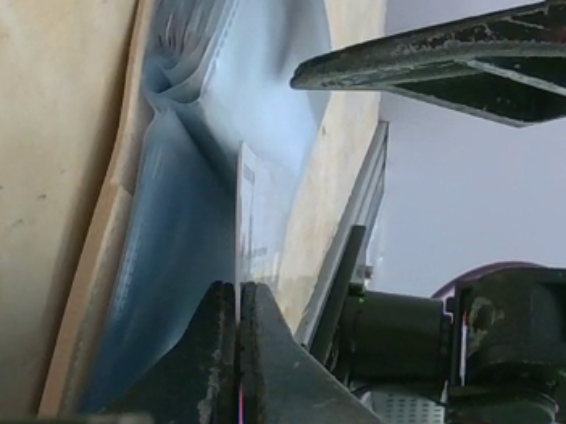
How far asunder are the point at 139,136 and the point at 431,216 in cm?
64.5

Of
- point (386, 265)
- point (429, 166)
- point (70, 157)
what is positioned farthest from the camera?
point (386, 265)

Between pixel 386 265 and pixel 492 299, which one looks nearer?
pixel 492 299

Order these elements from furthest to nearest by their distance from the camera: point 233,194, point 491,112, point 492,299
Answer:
point 492,299 > point 491,112 > point 233,194

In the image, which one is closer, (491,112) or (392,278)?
(491,112)

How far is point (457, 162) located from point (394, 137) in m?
0.067

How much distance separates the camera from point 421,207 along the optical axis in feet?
2.434

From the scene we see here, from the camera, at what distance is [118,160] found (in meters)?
0.120

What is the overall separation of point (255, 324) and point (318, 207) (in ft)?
0.814

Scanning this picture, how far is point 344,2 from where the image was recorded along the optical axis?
0.374m

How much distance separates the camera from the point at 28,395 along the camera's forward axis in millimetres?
106

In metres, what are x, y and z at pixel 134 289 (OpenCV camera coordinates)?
(-0.027, 0.014, 0.126)

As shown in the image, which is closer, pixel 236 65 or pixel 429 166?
pixel 236 65

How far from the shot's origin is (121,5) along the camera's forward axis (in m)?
0.123

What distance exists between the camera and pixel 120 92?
12.6 cm

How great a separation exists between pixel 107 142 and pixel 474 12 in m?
0.585

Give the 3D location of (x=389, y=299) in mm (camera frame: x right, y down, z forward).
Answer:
(65, 54, 439)

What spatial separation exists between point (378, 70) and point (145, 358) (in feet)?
0.263

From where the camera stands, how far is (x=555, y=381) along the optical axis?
1.243ft

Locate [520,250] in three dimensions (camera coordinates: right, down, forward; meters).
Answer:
(0.243, 0.040, 0.734)

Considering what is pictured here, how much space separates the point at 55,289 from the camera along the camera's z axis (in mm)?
111

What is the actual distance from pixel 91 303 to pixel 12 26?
4.6 centimetres

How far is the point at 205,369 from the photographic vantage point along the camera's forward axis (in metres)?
0.093
